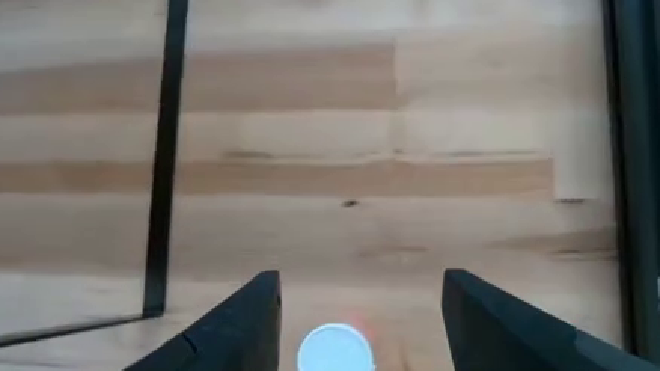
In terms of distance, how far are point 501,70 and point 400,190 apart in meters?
0.081

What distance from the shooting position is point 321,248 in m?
0.243

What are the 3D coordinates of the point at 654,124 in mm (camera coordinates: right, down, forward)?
(148, -28, 224)

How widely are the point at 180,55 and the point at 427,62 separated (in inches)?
5.32

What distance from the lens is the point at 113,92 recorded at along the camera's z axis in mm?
272

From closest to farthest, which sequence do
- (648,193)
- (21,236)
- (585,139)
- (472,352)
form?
(472,352), (648,193), (585,139), (21,236)

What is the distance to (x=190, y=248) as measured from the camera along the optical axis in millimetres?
249

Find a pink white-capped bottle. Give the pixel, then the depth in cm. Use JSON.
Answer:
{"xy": [336, 364], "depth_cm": 17.0}

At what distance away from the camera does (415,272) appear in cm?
23.5

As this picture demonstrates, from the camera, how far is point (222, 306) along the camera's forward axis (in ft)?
0.278

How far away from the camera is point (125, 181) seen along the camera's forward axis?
0.260 meters

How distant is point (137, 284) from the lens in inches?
9.78

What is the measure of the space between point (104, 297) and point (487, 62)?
0.762 feet

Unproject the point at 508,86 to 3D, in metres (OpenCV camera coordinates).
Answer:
(0.090, -0.050, 0.249)

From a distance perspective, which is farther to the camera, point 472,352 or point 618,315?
point 618,315

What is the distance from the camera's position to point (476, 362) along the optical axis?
0.285ft

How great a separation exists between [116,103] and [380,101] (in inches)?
5.74

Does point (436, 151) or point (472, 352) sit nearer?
point (472, 352)
